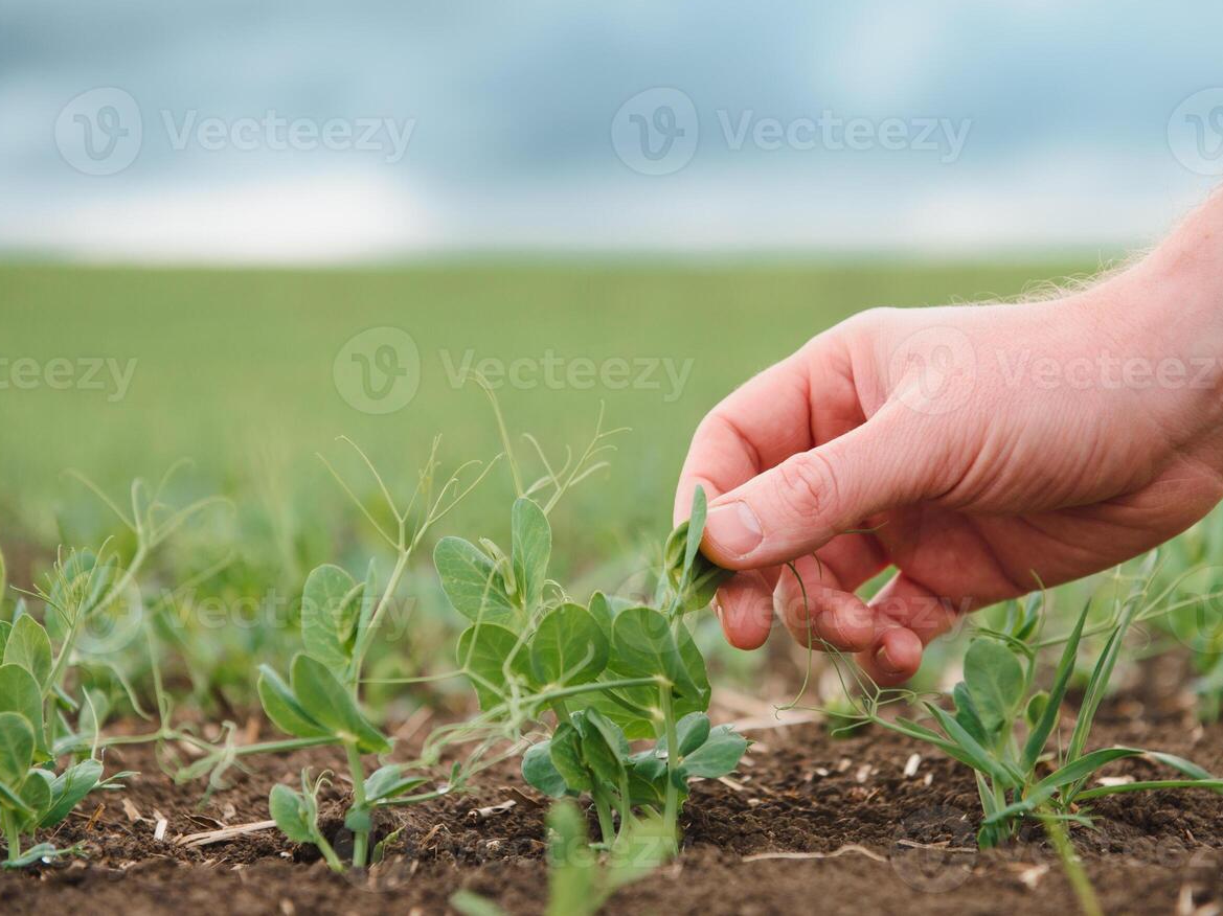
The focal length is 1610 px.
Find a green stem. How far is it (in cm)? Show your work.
Pixel: (671, 765)
Endpoints: (667, 685), (674, 847)
Apparent size = sqrt((674 - 667)^2 + (847 - 685)^2) = 162 px
Actual size ≈ 4.1 cm
Depth = focal length * actual size / apparent size = 1610 * 4.1 / 162 = 40.7 cm
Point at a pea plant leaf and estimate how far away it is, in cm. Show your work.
Pixel: (691, 562)
Endpoints: (691, 611), (694, 488)
Apparent size = sqrt((694 - 691)^2 + (611 - 488)^2) = 123 px
Actual size ≈ 3.3 cm
Depth = focal length * actual size / apparent size = 1610 * 3.3 / 123 = 43.2 cm
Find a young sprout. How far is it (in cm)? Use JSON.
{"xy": [1032, 728], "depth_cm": 45.7}
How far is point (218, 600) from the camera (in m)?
0.650
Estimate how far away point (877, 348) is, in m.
0.532
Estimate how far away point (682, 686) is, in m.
0.418
